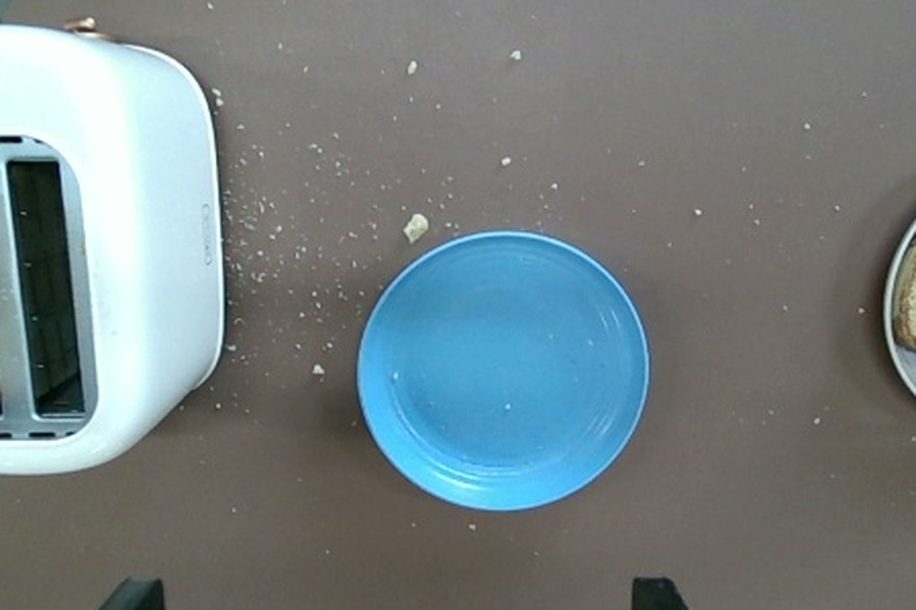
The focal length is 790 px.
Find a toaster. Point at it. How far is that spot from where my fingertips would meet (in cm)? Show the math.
Where the fingertips would meet: at (402, 595), depth ≈ 16.4 cm
Toaster: at (80, 133), depth ≈ 36.3 cm
Ahead = object depth - fingertip depth = 36.3 - 16.4 = 19.9 cm
Right of the fingertips ≈ -16.1 cm
Down from the fingertips ≈ -13.8 cm
Total distance = sqrt(ahead^2 + right^2 + down^2) = sqrt(19.9^2 + (-16.1)^2 + (-13.8)^2) = 29.1 cm
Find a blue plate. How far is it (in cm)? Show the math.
Pixel: (506, 349)
Opposite edges: (358, 371), (647, 371)
Size in the image = 647 - 358 = 289 px
True size ≈ 19.8 cm
Distance from the camera = focal length * true size / size in the image = 790 * 19.8 / 289 = 54.1 cm
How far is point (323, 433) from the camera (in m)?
0.568
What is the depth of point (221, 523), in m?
0.581
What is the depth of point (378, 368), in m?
0.545
